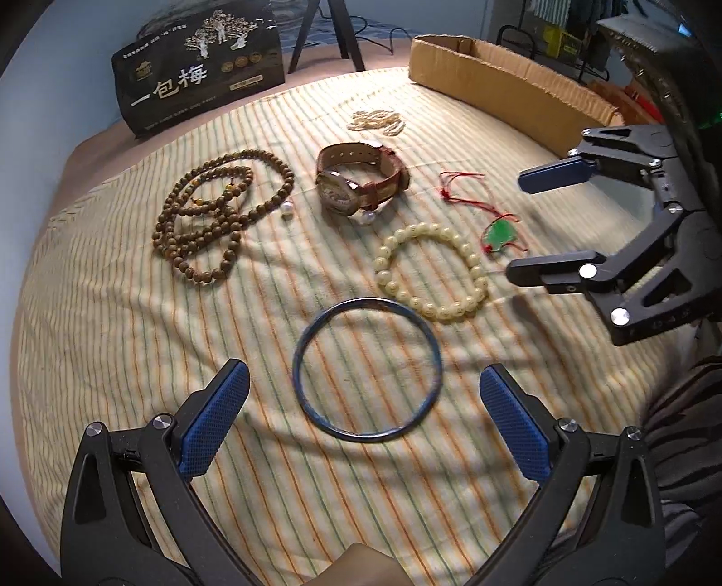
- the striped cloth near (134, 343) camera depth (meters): 0.126
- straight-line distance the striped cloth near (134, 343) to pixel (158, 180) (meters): 0.159
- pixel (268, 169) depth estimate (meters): 0.191
